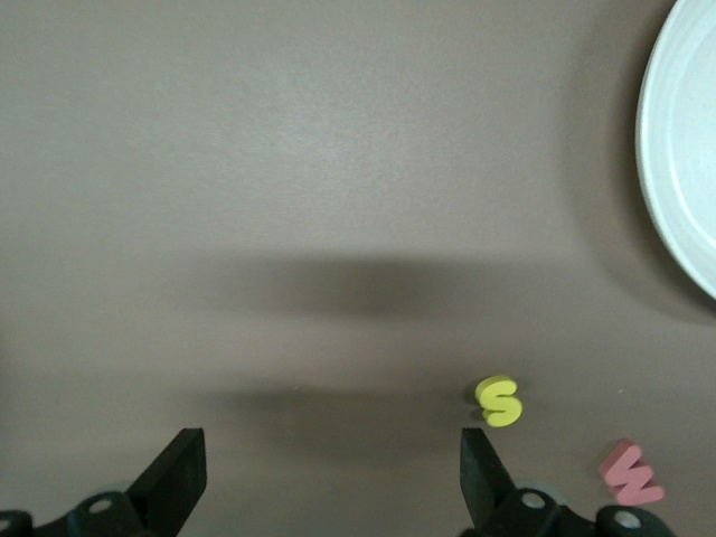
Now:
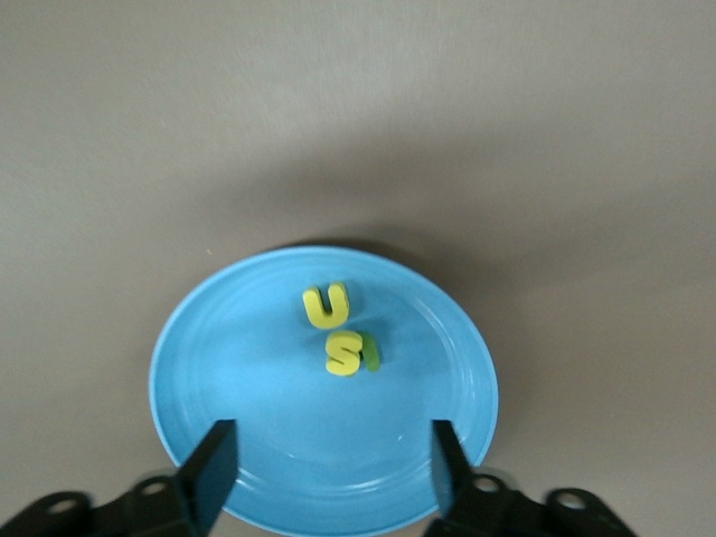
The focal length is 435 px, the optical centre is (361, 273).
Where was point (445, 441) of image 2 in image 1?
on the gripper
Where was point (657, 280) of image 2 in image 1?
[155, 374]
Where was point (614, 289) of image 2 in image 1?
[110, 367]
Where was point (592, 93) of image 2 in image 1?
[113, 156]
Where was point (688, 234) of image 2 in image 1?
[191, 335]
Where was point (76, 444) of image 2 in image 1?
out of view
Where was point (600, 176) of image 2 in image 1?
[110, 241]
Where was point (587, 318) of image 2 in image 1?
[77, 390]
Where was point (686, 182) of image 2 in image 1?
[194, 280]
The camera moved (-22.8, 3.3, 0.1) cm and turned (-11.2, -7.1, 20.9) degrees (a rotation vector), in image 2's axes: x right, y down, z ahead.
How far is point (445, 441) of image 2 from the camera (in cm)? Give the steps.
Same point in image 1: it moves with the camera, so can't triangulate
Depth by eye ≈ 13.6 cm
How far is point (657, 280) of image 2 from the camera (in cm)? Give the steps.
Same point in image 1: (155, 374)
Lens distortion: small
Corrected for the turn = (155, 374) rotated by (11.2, 7.1, -20.9) degrees = (253, 338)
Parallax in x = 253 − 657 = -404 px
Pixels from centre = 253 − 361 = -108 px
Depth = (focal length × move right − pixels from centre × move ahead) / parallax = (435 × (-22.8) − (-108) × 0.1) / (-404) = (-9918 − (-10.8)) / (-404) = -9907.2 / (-404) = 24.5 cm
